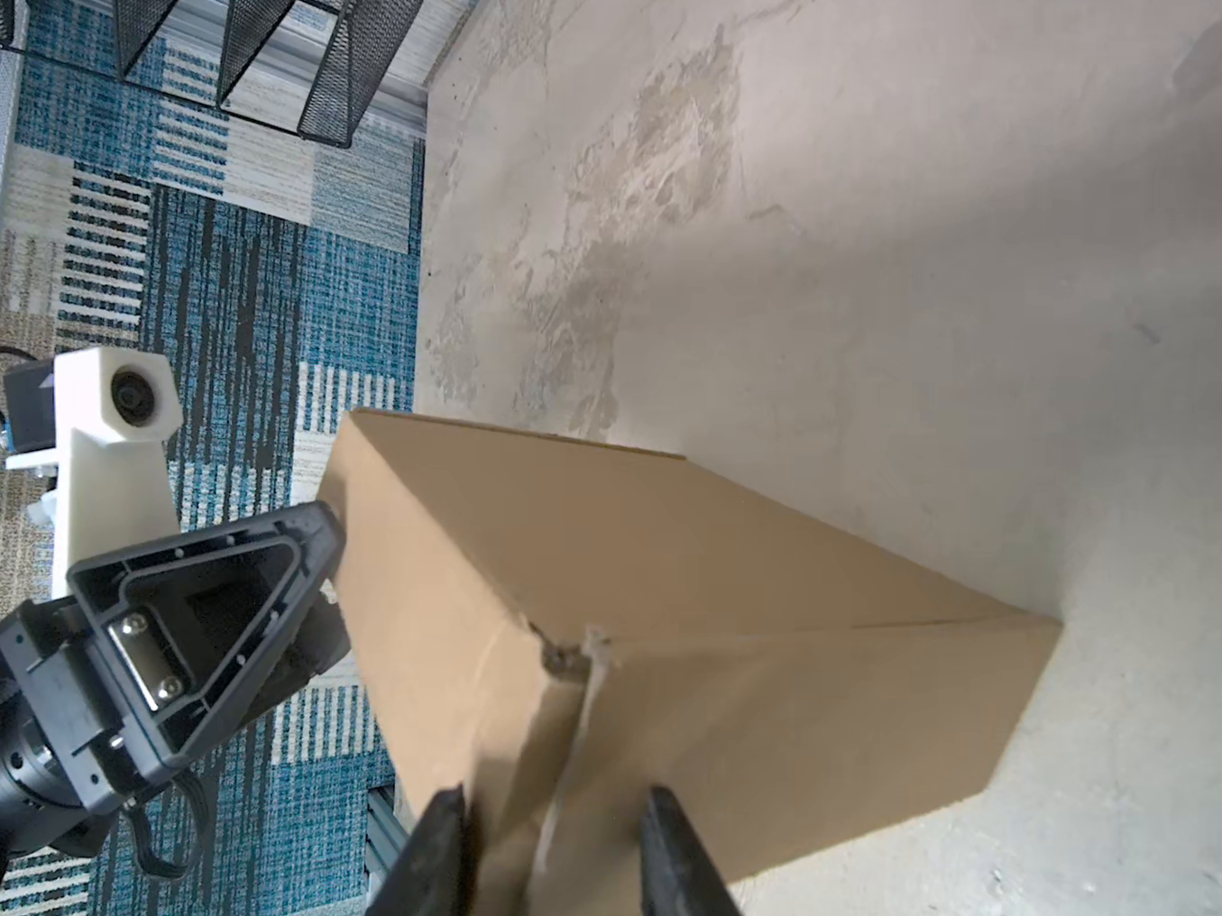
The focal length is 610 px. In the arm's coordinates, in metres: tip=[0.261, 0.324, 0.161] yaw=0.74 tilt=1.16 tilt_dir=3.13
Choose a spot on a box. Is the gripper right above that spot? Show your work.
Box: at (728, 650)
Spot straight below the gripper: (546, 829)
Gap right in the image: about 0.017 m
Gap up in the image: about 0.025 m
Image right, in the arm's axes = (cos(yaw), sin(yaw)) = (cos(0.74), sin(0.74)) = (0.738, 0.674)
Image up, in the arm's axes = (-sin(yaw), cos(yaw)) = (-0.674, 0.738)
Move = gap right * image right + gap up * image up = 0.017 * (0.738, 0.674) + 0.025 * (-0.674, 0.738) = (-0.004, 0.030) m
Goal = tip + move = (0.261, 0.324) + (-0.004, 0.030) = (0.257, 0.354) m
Distance to move = sqrt((-0.004)^2 + 0.030^2) = 0.030 m
Lined up (within 0.02 m)? 0.030 >= 0.02, so no
